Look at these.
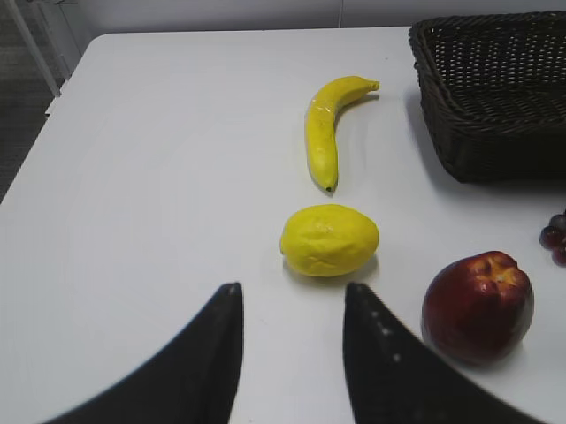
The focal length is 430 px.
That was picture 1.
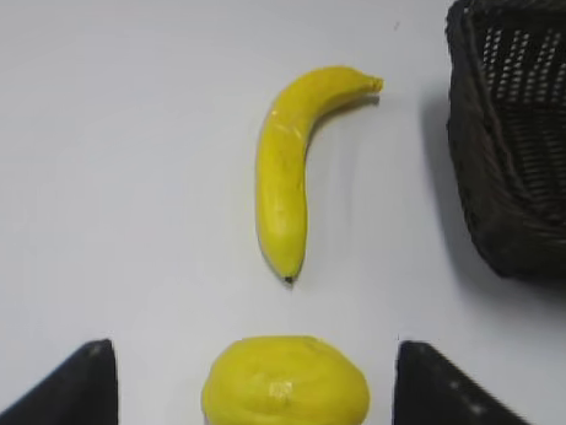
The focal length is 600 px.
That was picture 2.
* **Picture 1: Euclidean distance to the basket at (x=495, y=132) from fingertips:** 12.3 inches.
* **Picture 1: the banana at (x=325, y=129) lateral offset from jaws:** Right by 1.6 inches.
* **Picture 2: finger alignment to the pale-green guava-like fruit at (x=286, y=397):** Right by 0.6 inches, down by 4.0 inches.
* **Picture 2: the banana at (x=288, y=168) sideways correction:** Right by 0.9 inches.
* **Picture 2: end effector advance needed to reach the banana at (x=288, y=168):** 10.7 inches.
